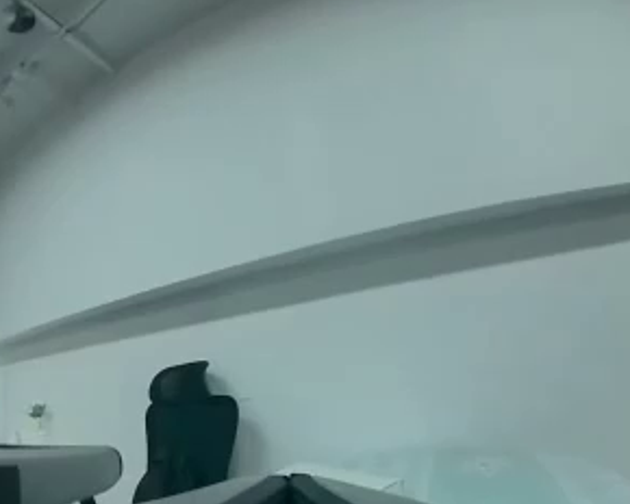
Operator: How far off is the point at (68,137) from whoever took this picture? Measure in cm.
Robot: Its depth is about 186.2cm.
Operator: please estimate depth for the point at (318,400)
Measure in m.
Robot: Around 1.120m.
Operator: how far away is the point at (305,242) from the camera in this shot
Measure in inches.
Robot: I'd estimate 45.1in.
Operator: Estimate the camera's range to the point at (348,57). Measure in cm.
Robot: The point at (348,57) sits about 131.6cm away.
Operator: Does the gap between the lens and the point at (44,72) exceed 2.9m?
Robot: No.
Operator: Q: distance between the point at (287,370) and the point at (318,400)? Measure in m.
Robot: Straight line: 0.167m.
